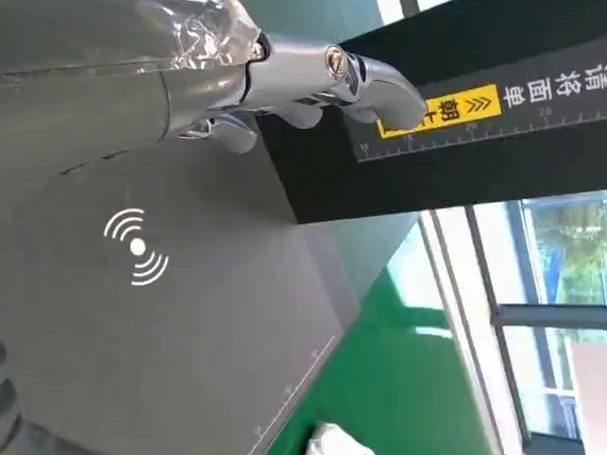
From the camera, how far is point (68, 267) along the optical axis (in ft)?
0.898

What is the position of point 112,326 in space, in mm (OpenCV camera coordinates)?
(-123, 64, 292)

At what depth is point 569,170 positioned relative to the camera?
0.951 feet

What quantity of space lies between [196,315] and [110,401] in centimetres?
8.5

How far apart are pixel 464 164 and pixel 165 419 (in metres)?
0.279

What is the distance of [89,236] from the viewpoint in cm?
28.7

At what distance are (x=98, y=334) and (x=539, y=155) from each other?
30.5 centimetres

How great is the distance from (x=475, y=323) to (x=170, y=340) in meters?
2.772

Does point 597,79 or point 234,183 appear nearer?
point 597,79

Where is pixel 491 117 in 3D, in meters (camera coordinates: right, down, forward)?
(0.126, -0.074, 0.303)

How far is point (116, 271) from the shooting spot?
0.299 meters

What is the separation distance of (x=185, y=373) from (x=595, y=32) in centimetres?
34.1

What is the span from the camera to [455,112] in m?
0.315

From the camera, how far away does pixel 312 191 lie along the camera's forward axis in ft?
1.391

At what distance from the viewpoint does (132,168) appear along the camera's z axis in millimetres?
315

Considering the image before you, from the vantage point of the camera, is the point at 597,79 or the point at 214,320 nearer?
the point at 597,79

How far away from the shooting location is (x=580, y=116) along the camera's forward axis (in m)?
0.272

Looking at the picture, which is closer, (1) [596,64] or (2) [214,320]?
(1) [596,64]

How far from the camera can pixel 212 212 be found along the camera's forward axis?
1.218 feet

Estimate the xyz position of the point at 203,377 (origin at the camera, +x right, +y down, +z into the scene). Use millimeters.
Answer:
(-76, 115, 347)

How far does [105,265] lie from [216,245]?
0.320 ft
